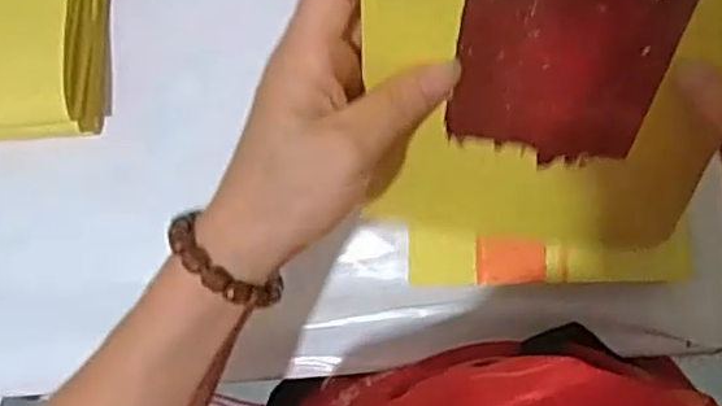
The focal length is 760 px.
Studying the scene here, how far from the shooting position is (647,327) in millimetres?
451

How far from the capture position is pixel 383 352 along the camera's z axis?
468 millimetres

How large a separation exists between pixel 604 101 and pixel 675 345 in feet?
0.696

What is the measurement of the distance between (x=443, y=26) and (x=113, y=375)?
17.4 cm

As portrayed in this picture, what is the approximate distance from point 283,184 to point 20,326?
32.6cm

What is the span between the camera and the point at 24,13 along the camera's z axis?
0.464 metres

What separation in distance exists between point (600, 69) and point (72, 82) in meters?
0.308

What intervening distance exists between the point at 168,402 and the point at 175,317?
0.033m

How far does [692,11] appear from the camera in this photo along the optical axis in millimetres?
260

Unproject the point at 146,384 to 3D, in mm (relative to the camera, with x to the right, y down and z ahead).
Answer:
(-73, 64, 302)

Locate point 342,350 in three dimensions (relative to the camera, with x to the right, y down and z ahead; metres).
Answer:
(-0.007, 0.085, 0.467)

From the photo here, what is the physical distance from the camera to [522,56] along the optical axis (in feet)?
0.959

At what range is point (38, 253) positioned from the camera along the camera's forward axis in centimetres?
54.7

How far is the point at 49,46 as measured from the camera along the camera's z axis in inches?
18.06

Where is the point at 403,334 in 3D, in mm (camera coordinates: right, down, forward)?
(28, 77, 463)

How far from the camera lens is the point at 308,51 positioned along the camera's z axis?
0.281 metres

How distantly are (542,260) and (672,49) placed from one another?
172mm

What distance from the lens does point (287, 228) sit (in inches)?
11.50
